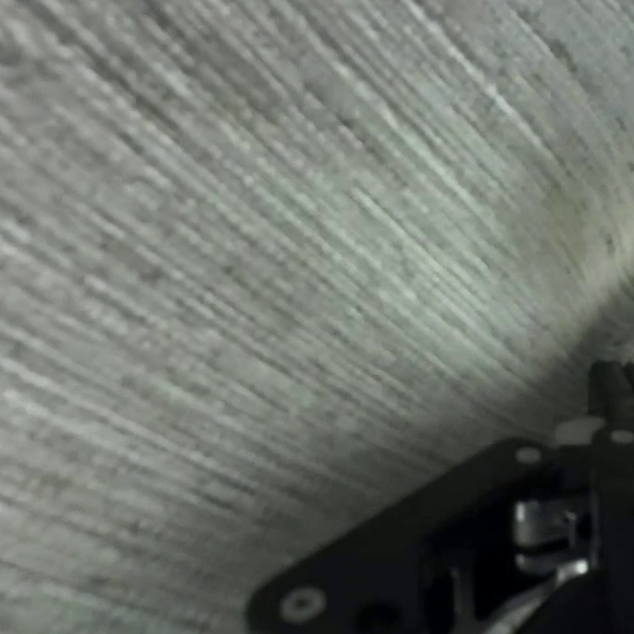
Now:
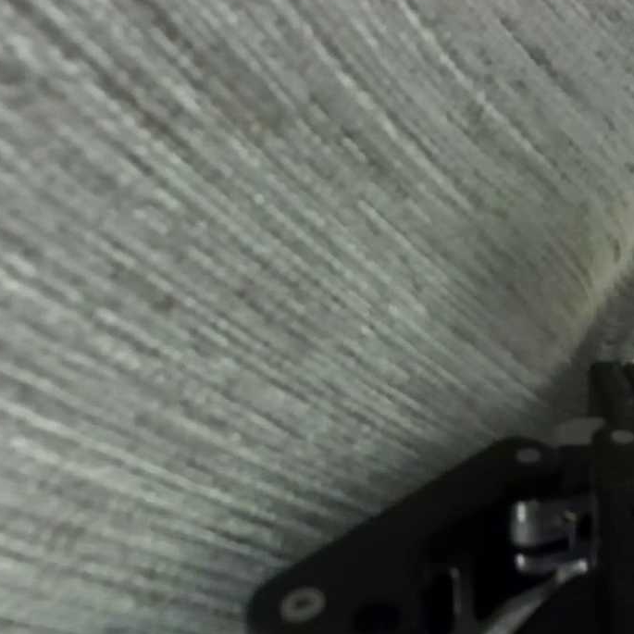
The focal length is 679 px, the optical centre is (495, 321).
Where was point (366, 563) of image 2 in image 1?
on the gripper
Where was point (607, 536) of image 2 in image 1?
on the gripper
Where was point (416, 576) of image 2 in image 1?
on the gripper
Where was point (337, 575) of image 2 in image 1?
on the gripper
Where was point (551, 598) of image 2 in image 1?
on the gripper
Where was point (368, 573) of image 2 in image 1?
on the gripper
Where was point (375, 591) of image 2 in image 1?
on the gripper
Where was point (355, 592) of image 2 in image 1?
on the gripper
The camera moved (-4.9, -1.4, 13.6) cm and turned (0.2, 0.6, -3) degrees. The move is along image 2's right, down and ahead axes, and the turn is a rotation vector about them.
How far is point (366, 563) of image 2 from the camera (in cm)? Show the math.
Match in image 1: it moves with the camera, so can't triangulate
Depth by eye ≈ 9.4 cm
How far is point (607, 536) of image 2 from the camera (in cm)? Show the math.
Match in image 1: it moves with the camera, so can't triangulate
Depth by eye ≈ 9.3 cm
